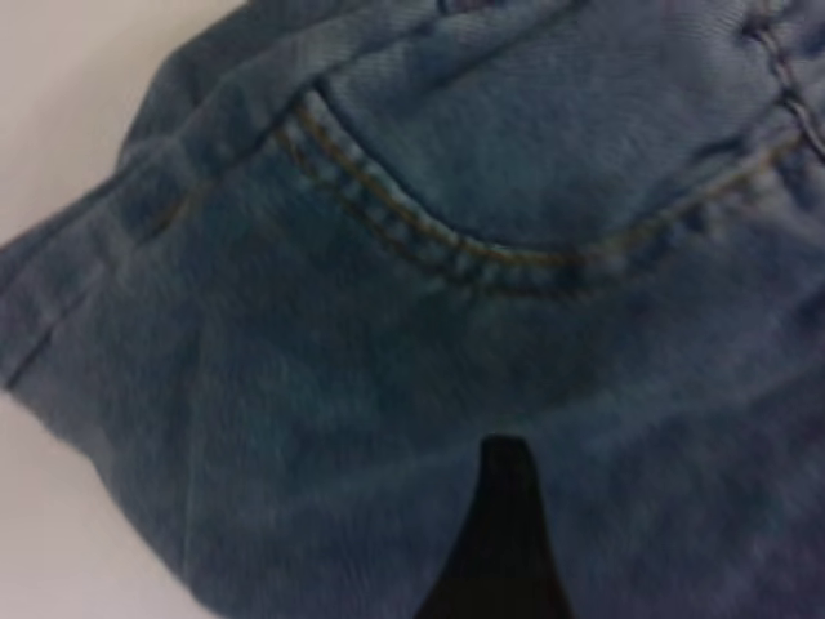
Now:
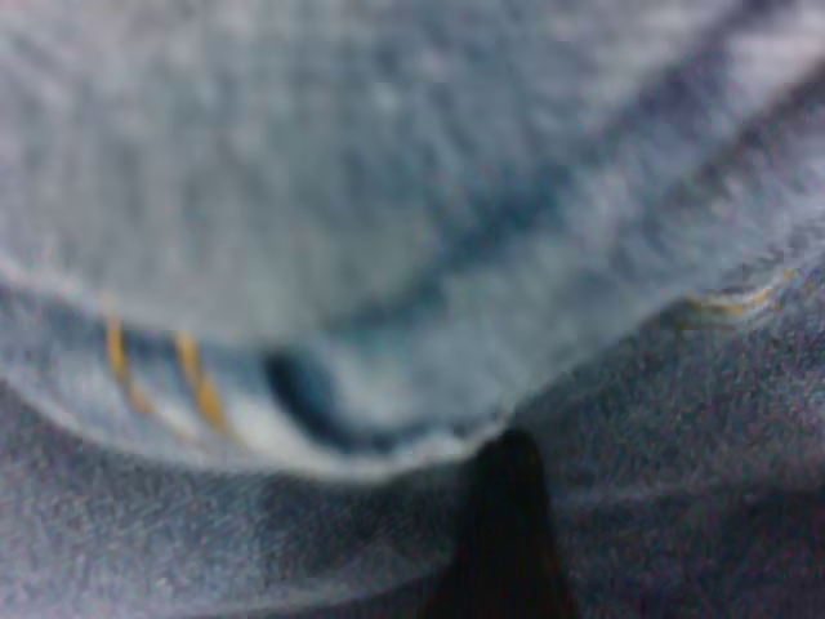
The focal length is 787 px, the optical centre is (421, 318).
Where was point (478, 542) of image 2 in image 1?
on the gripper
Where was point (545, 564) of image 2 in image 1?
on the gripper
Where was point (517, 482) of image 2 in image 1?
on the gripper
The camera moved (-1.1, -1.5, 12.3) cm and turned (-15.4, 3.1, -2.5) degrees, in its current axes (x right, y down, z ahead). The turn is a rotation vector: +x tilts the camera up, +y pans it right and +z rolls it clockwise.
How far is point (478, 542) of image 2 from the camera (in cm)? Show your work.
Same point in image 1: it moves with the camera, so can't triangulate
Depth by eye: about 9.4 cm
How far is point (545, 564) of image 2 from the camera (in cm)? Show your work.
Same point in image 1: it moves with the camera, so can't triangulate
Depth by eye: about 9.0 cm
